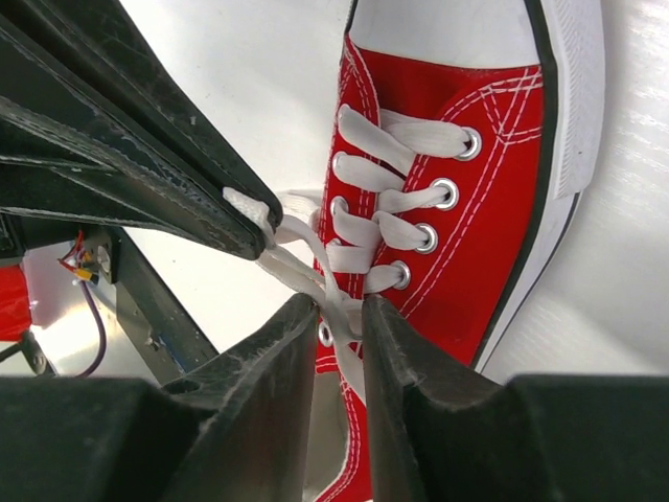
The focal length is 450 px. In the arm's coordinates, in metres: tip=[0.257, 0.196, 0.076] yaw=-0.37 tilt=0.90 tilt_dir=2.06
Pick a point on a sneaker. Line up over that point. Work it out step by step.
Sneaker: at (467, 130)
Going straight down, the gripper lands at: (338, 304)
Error right in the picture ≈ 0.027 m
Error up in the picture ≈ 0.057 m
Picture right, in the arm's axes = (cos(yaw), sin(yaw)) = (cos(-0.37), sin(-0.37)) = (0.932, -0.362)
Picture up, in the arm's axes = (-sin(yaw), cos(yaw)) = (0.362, 0.932)
Move = error right × picture right + error up × picture up = 0.027 × (0.932, -0.362) + 0.057 × (0.362, 0.932) = (0.046, 0.043) m
Target = tip + move = (0.257, 0.196) + (0.046, 0.043) = (0.303, 0.239) m
Length of the move = √(0.046² + 0.043²) = 0.063 m
Lined up already (within 0.02 m)? 0.063 ≥ 0.02, so no
